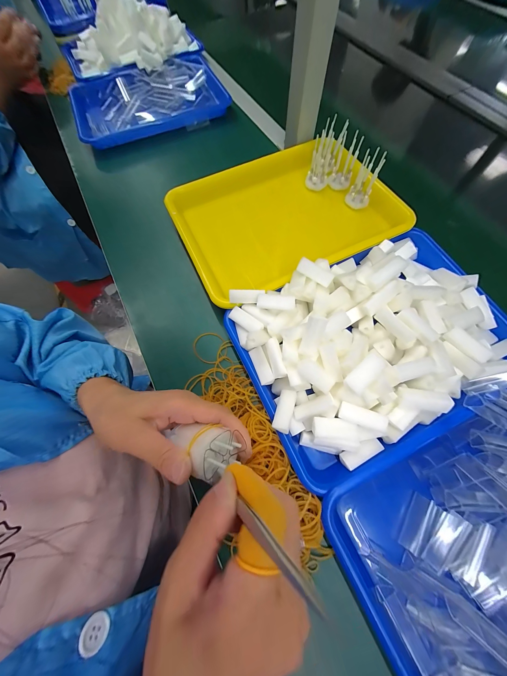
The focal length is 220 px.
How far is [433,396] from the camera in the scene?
23.2 centimetres

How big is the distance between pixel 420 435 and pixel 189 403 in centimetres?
24.7

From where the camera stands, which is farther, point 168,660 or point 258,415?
point 258,415

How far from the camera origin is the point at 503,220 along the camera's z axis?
1.314m

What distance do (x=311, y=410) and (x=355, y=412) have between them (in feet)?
0.144

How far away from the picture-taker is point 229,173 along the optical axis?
0.392 meters

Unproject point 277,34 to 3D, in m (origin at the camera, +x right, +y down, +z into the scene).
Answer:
(0.097, -1.217, 0.897)

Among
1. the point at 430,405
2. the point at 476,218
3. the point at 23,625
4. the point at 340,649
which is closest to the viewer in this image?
the point at 23,625

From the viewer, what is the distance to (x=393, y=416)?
0.243 metres

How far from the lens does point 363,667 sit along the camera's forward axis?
249 millimetres

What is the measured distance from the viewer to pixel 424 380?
0.800ft

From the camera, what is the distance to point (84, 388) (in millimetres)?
218

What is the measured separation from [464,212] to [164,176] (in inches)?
69.73

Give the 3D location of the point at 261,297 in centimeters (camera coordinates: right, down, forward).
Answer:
(1.0, -5.1, 27.8)

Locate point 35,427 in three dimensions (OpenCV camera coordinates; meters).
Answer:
(-0.183, 0.075, 0.188)

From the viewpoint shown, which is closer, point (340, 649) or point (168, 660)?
point (168, 660)

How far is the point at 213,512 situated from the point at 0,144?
0.941m

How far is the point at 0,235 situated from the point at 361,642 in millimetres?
1225

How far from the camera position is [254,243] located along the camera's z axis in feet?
1.635

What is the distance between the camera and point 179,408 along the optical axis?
18.7 cm

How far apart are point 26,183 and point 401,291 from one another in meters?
0.964

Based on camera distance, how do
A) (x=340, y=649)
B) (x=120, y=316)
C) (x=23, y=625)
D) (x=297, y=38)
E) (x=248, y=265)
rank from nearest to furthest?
(x=23, y=625), (x=340, y=649), (x=297, y=38), (x=248, y=265), (x=120, y=316)

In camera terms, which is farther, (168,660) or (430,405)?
(430,405)
